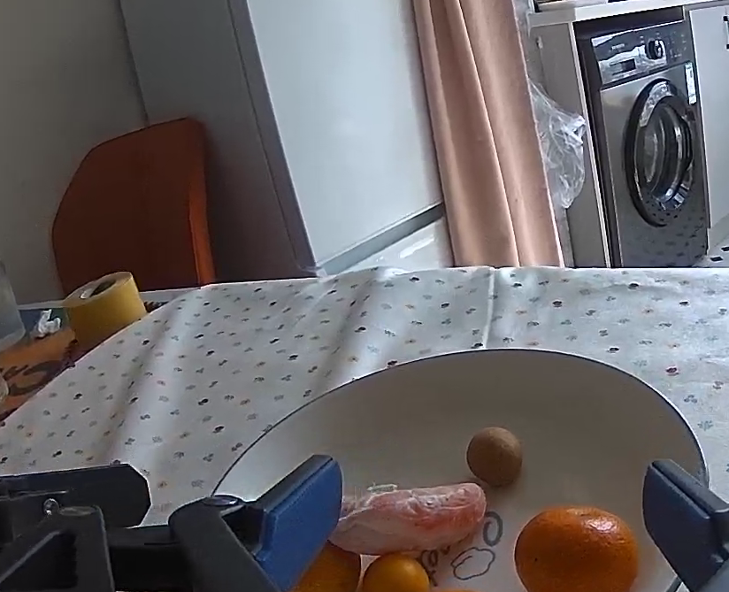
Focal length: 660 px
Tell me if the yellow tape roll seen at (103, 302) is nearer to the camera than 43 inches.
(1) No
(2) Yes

(2) Yes

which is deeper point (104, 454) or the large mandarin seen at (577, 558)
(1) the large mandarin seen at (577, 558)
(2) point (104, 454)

(2) point (104, 454)

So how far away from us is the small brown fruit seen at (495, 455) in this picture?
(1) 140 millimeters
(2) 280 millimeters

(2) 280 millimeters

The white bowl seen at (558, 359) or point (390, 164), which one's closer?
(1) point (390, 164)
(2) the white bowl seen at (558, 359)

(2) the white bowl seen at (558, 359)

